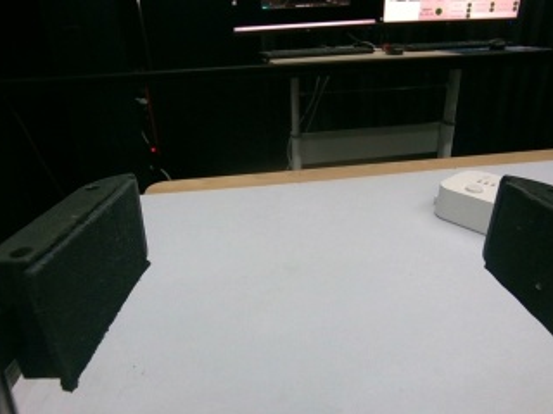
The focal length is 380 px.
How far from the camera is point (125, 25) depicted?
135.9 cm

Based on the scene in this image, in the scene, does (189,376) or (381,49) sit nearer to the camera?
(189,376)

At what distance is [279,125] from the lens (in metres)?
2.06

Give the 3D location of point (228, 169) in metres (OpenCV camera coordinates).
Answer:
(-0.261, -0.204, 2.081)

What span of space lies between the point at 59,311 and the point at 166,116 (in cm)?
213.3

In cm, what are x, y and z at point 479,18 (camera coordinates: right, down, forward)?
(91.1, -84.9, 164.6)

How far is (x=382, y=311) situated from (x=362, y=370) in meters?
0.05

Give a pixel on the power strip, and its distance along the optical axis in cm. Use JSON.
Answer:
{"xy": [470, 199], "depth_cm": 32.7}

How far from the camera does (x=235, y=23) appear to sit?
157.4 cm

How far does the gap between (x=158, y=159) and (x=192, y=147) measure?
0.23 metres

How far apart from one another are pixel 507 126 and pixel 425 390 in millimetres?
2590

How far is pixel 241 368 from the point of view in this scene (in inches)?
8.30

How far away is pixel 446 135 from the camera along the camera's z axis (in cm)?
188.5

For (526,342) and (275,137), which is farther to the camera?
(275,137)

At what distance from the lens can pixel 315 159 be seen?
2001 mm

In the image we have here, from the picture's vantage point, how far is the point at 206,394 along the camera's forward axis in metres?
0.20

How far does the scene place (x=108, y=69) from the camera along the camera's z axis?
1355mm

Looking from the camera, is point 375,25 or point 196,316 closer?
point 196,316
